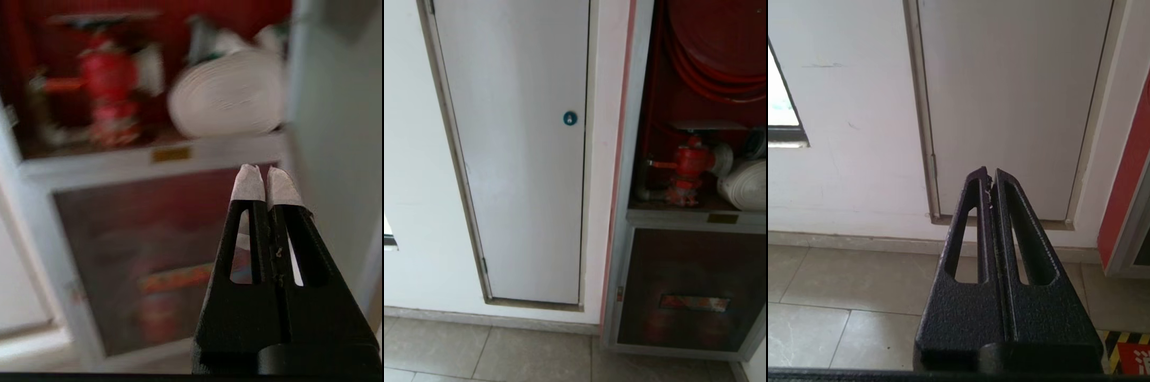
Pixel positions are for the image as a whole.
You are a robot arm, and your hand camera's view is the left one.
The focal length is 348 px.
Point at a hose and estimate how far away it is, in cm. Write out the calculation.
Location: (228, 98)
Endpoints: (168, 96), (283, 87)
Size in pixels = sqrt((283 - 168)^2 + (96 - 87)^2) = 115 px
True size ≈ 26.3 cm
Distance = focal length * true size / size in pixels = 348 * 26.3 / 115 = 79.6 cm
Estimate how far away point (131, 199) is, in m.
0.833
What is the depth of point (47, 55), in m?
0.736
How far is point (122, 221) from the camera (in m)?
0.860
